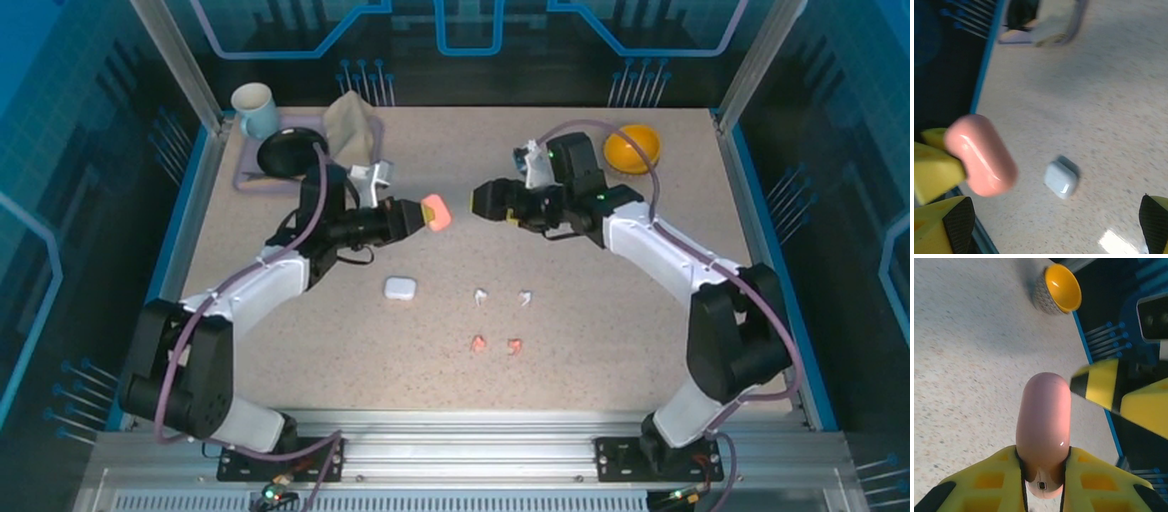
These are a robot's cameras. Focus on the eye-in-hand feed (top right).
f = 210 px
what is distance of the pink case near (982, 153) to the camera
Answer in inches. approx. 5 in
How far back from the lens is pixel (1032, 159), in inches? approx. 16 in
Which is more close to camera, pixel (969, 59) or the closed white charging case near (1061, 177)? the closed white charging case near (1061, 177)
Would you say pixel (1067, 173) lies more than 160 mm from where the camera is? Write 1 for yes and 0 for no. 1
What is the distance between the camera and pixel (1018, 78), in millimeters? approx. 487 mm
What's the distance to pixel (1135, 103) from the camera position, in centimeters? approx. 26 cm
